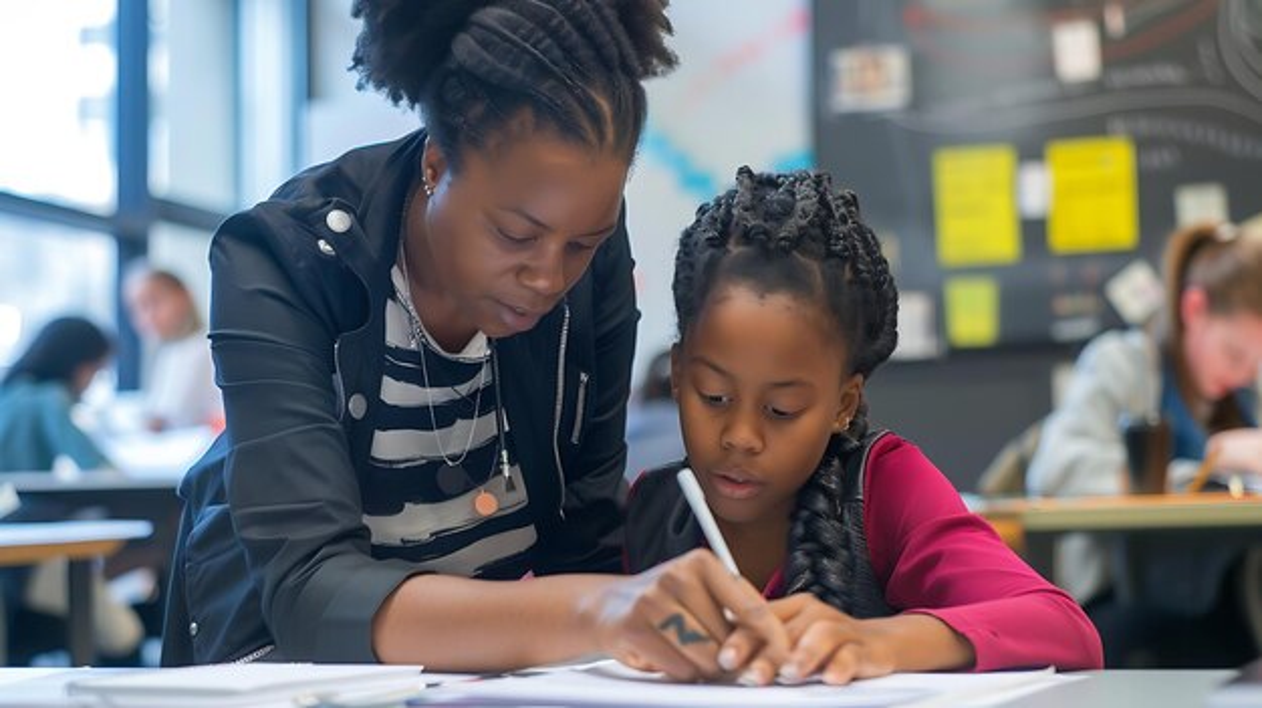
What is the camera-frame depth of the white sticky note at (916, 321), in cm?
468.4
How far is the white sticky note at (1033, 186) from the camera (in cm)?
466.4
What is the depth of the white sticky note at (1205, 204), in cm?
454.3
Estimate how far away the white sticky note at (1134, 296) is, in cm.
456.2
